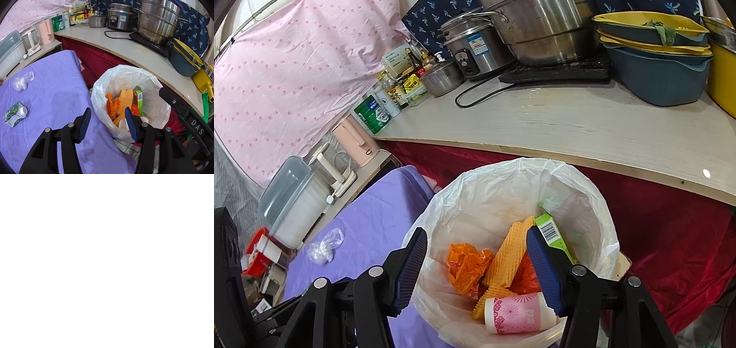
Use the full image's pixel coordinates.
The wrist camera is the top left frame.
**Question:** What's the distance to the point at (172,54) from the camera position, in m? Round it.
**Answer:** About 0.34 meters.

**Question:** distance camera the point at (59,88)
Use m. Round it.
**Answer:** About 0.27 meters.

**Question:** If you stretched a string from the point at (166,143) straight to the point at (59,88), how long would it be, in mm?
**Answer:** About 321 millimeters.

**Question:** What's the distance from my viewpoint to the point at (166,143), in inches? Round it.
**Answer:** About 2 inches.

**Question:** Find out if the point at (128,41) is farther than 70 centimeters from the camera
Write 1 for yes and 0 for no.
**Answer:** 0

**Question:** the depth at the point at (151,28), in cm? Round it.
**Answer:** About 33 centimeters.

